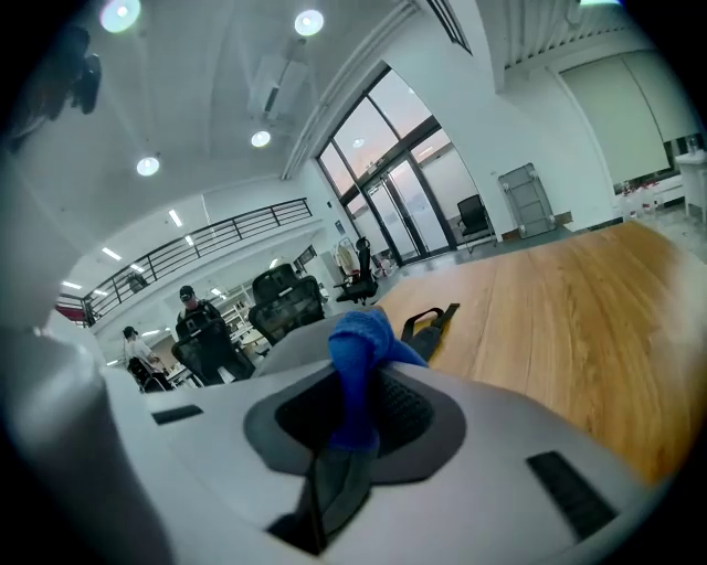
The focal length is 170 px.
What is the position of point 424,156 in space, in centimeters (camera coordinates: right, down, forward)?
(147.9, -258.6, 292.7)

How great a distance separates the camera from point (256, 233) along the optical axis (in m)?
4.427

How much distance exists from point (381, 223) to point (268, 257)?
351.8 centimetres

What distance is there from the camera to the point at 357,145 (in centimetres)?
373.2

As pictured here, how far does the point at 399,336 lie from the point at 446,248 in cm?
389.0

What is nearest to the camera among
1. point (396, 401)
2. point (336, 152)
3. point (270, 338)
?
point (396, 401)

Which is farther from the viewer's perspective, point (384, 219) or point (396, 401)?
point (384, 219)

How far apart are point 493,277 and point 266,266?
5.334m

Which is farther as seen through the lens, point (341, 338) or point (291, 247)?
point (291, 247)

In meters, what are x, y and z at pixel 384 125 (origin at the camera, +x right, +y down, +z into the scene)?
(0.687, -3.507, 3.003)

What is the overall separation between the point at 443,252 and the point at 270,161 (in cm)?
583.2

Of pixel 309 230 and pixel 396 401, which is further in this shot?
pixel 309 230

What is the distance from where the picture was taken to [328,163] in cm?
469.1

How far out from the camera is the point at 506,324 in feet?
0.819

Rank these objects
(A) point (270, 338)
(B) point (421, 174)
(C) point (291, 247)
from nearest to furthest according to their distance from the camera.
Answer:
(A) point (270, 338) < (B) point (421, 174) < (C) point (291, 247)

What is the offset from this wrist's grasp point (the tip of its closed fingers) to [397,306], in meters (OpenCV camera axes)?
(0.162, 0.052, 0.492)

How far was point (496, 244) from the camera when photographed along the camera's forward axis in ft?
8.118

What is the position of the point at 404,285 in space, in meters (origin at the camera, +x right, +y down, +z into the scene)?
(0.233, 0.035, 0.760)

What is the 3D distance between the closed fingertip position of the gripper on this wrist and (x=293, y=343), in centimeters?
22.5

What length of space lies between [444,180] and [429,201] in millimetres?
585

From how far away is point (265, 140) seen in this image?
342.0 cm

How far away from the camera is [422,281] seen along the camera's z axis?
681 mm

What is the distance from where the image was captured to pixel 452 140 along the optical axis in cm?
221.9

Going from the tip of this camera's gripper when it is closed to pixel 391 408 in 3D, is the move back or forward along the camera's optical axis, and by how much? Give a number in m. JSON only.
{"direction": "back", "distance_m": 0.028}

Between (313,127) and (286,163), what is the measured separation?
1.561 metres

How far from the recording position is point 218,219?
3846mm

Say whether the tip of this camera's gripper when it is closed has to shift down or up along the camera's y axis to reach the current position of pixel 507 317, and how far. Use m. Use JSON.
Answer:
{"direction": "down", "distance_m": 0.027}
